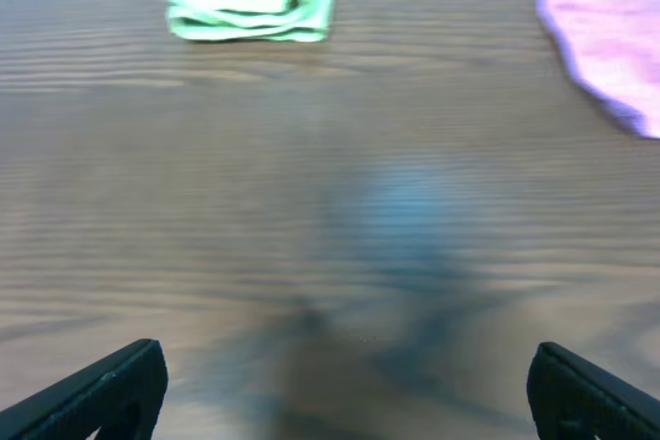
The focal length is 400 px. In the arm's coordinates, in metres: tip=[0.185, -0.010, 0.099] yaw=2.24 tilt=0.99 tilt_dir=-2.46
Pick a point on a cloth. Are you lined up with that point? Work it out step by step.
Cloth: at (645, 48)
Going straight down, the gripper lands at: (345, 408)
Error right in the picture ≈ 0.237 m
Error up in the picture ≈ 0.256 m
Picture right, in the arm's axes = (cos(yaw), sin(yaw)) = (cos(2.24), sin(2.24)) = (-0.620, 0.784)
Picture up, in the arm's axes = (-sin(yaw), cos(yaw)) = (-0.784, -0.620)
Move = error right * picture right + error up * picture up = 0.237 * (-0.620, 0.784) + 0.256 * (-0.784, -0.620) = (-0.348, 0.027) m
New position = tip + move = (0.185, -0.010) + (-0.348, 0.027) = (-0.163, 0.017) m
Distance to move = sqrt((-0.348)^2 + 0.027^2) = 0.349 m
Lined up (within 0.02 m)? 0.349 >= 0.02, so no
